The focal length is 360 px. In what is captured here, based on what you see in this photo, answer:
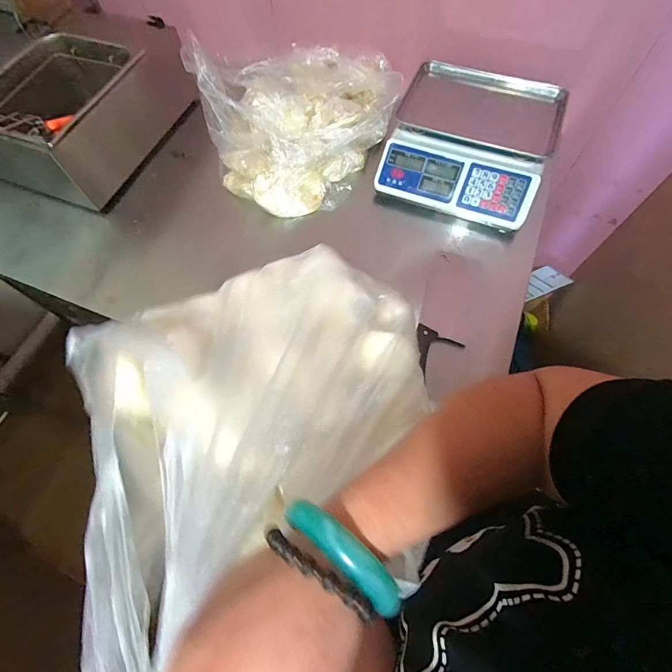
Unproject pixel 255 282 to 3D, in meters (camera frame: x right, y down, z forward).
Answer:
(-0.103, -0.069, 0.456)

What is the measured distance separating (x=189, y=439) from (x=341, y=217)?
0.620m

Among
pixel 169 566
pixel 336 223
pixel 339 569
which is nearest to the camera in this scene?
pixel 339 569

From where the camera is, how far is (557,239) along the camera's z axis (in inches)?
42.81

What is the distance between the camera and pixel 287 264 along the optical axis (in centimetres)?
47.5

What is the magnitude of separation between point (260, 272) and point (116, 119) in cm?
75.1

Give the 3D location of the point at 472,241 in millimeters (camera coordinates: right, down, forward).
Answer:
(273, -188, 716)

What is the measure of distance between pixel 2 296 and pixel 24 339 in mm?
171

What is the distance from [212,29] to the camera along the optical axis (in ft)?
3.227

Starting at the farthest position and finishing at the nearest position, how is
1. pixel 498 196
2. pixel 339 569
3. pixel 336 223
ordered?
1. pixel 336 223
2. pixel 498 196
3. pixel 339 569

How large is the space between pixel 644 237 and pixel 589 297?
0.219 meters

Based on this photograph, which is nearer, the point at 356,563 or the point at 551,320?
the point at 356,563

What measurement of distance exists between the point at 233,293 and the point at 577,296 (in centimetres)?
109.6

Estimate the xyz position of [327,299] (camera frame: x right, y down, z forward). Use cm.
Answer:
(-0.9, -4.0, 39.0)

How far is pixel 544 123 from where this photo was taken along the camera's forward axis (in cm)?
76.4

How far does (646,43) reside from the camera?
2.336 ft

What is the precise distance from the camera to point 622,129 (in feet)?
2.772

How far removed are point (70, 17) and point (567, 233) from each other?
1370 millimetres

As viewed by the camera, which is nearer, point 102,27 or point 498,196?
point 498,196

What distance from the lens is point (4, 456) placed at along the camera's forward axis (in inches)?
47.89

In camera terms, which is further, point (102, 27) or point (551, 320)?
point (551, 320)

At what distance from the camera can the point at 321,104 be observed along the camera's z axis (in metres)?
0.771

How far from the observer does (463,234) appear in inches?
28.22
